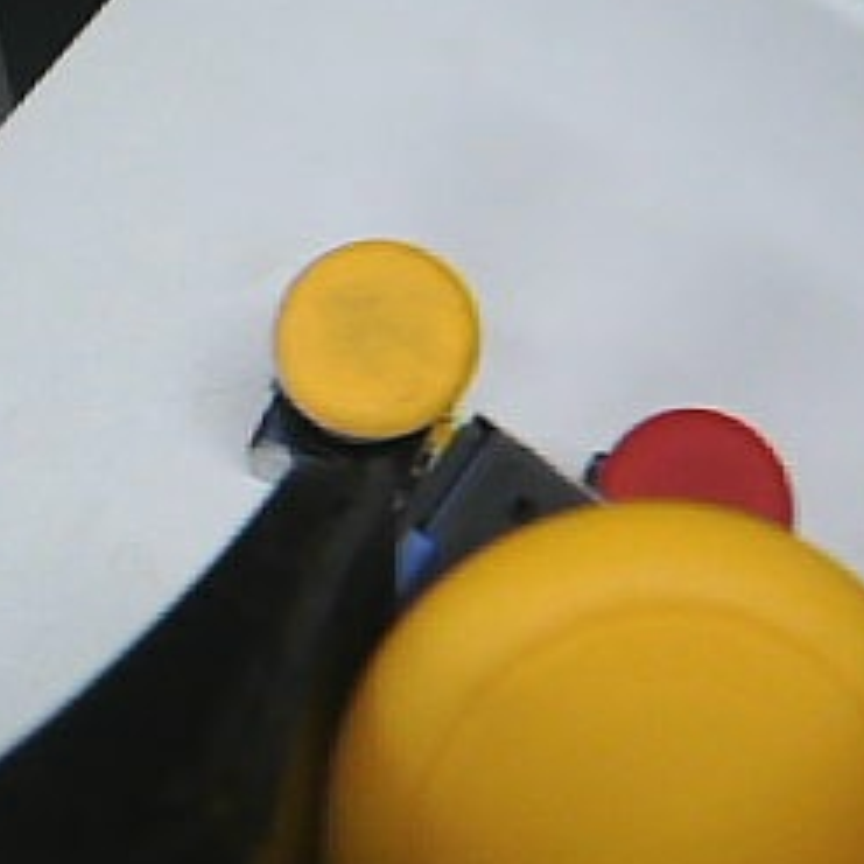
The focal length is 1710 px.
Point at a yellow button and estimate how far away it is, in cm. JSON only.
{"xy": [379, 323], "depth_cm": 31.3}
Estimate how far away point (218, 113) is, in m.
0.40
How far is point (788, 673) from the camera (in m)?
0.10
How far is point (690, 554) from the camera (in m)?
0.10
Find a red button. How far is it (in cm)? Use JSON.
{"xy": [683, 452], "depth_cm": 31.7}
